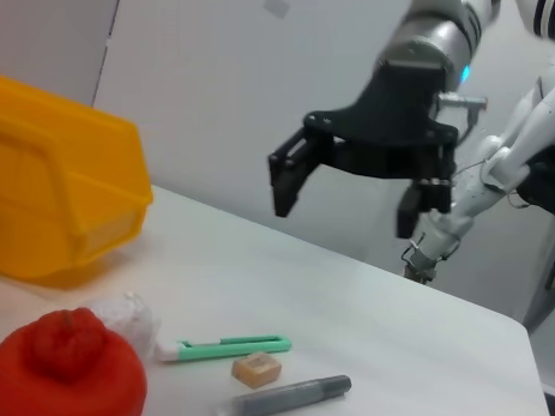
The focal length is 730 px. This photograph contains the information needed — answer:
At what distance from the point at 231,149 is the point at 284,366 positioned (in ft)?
1.458

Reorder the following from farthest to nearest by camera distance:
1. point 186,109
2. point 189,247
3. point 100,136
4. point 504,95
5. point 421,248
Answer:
point 504,95 > point 421,248 > point 186,109 > point 189,247 > point 100,136

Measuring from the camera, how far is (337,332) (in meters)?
0.649

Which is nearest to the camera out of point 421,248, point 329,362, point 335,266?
point 329,362

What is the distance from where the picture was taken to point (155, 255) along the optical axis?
69.7 cm

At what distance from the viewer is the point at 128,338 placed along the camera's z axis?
18.02 inches

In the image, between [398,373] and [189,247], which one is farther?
[189,247]

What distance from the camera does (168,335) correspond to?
546 mm

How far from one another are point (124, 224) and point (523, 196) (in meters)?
1.862

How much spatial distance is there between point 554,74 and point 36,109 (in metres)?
1.900

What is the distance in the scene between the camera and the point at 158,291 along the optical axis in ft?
2.027

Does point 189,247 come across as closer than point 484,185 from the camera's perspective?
Yes

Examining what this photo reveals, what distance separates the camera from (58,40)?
0.827 m

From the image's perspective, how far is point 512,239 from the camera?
263.1 centimetres

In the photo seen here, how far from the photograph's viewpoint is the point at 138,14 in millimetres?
928

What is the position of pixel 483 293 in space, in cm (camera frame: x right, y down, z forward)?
(75.6, 31.3, 268.8)

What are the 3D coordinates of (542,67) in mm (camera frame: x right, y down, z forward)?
(921, -489, 2538)

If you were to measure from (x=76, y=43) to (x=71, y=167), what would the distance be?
0.265 metres

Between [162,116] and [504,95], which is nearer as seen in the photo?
[162,116]

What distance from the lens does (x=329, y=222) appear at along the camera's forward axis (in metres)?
0.949

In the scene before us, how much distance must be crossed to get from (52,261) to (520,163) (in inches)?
70.07

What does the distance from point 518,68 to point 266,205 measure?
1.874 meters

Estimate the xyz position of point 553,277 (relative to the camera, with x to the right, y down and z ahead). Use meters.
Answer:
(0.887, 0.224, 2.362)
